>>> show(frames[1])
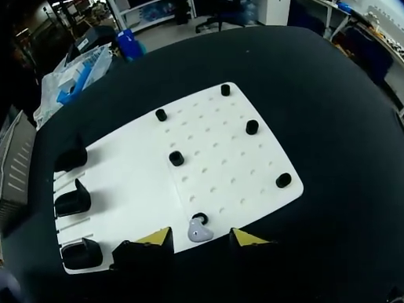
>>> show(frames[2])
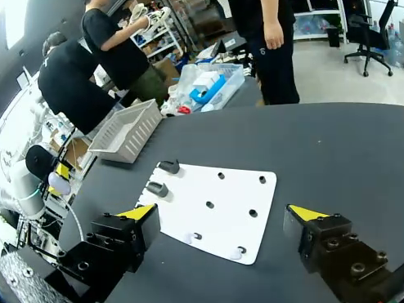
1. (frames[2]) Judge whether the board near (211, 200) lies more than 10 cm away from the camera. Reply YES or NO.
YES.
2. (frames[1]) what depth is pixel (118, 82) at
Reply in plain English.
The camera is 26.0 cm from pixel (118, 82).
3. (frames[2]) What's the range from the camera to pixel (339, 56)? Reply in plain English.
149.7 cm, roughly.
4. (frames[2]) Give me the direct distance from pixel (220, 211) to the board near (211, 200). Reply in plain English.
Just about 3.1 cm.
